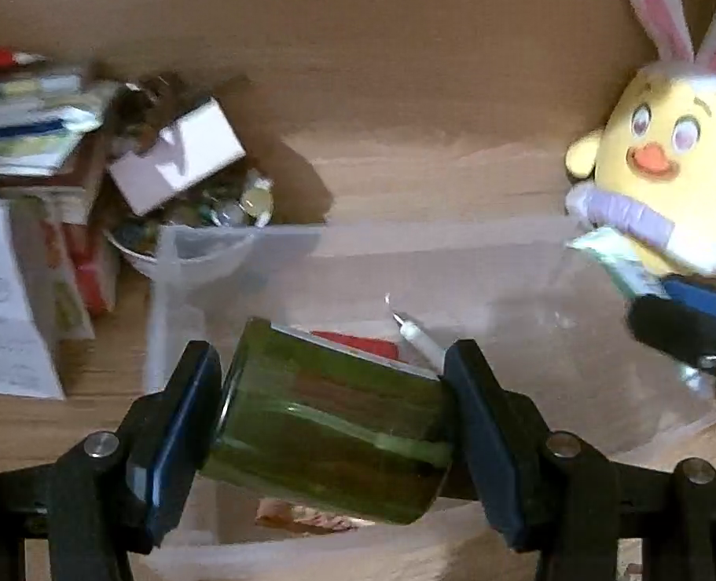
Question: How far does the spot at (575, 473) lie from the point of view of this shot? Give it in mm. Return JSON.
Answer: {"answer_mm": 71}

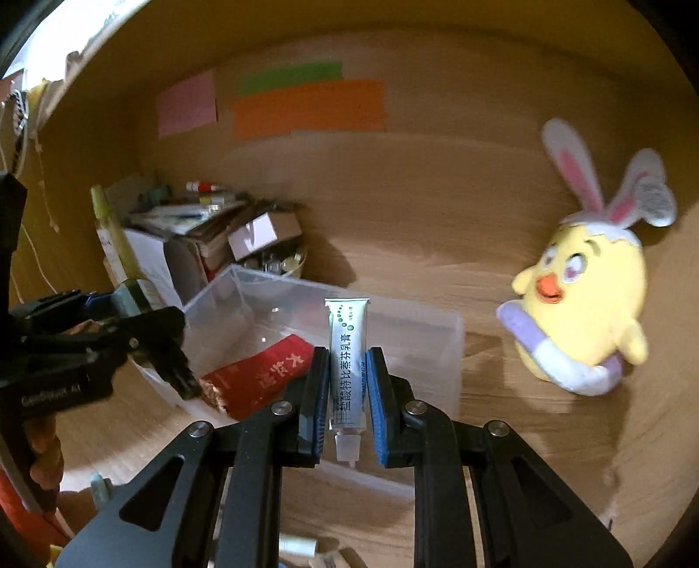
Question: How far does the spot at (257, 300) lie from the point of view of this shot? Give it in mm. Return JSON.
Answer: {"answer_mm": 316}

